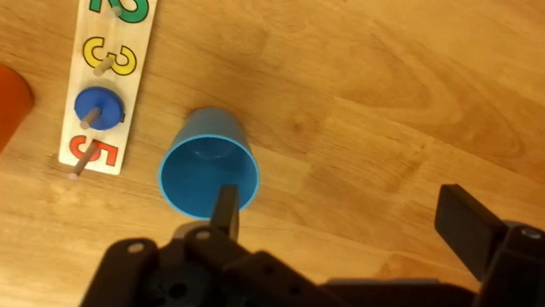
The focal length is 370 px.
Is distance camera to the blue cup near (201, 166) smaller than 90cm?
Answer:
yes
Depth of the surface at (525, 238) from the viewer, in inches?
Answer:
4.4in
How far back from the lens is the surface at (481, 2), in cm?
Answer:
33.4cm
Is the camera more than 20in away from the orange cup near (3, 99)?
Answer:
no
